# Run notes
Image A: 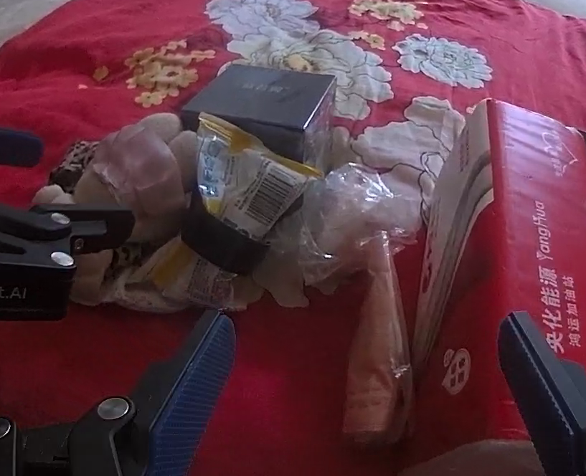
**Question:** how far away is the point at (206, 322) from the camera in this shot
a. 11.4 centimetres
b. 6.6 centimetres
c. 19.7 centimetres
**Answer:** a.

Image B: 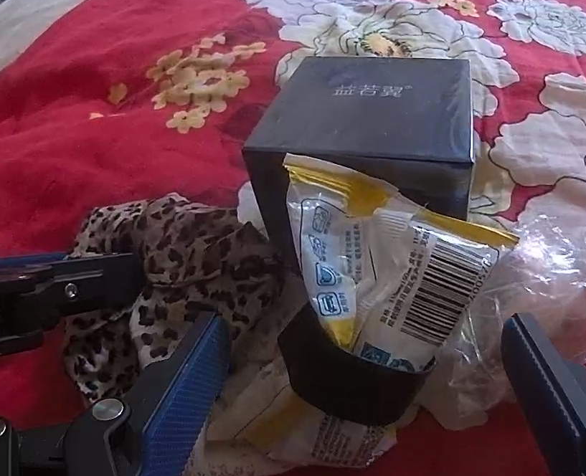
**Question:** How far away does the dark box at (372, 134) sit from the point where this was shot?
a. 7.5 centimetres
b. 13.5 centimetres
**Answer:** b.

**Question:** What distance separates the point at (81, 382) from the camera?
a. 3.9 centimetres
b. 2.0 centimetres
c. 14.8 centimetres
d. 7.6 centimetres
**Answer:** c.

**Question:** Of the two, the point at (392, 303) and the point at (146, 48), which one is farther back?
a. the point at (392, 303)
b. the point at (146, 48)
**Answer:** b.

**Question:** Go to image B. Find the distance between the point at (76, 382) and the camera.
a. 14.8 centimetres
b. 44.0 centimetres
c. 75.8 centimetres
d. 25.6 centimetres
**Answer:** a.

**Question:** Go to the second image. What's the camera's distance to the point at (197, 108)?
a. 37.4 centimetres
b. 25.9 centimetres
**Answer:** b.

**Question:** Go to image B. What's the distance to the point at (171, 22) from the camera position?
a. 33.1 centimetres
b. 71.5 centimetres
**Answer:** a.

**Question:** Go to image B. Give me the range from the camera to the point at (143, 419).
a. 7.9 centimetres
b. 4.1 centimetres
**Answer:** a.

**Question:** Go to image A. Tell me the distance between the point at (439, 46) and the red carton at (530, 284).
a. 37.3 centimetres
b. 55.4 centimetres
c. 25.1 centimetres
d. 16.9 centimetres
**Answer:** a.

